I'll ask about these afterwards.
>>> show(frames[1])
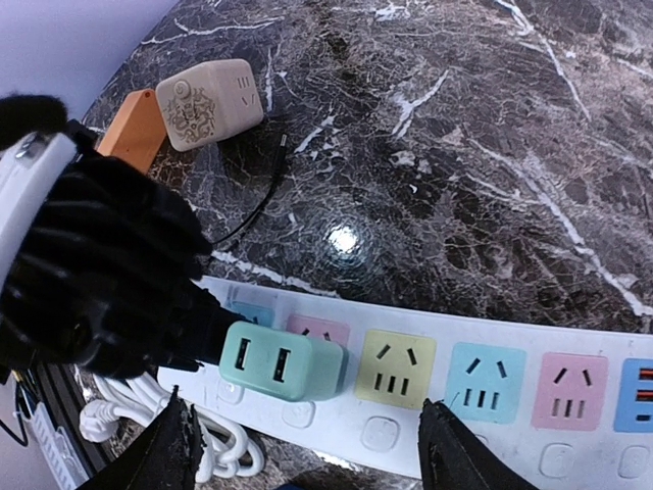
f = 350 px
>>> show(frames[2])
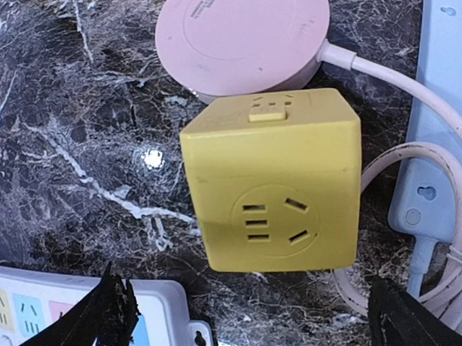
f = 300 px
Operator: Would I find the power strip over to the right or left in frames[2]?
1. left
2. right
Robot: 1
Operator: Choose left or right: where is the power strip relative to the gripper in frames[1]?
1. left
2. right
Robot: 2
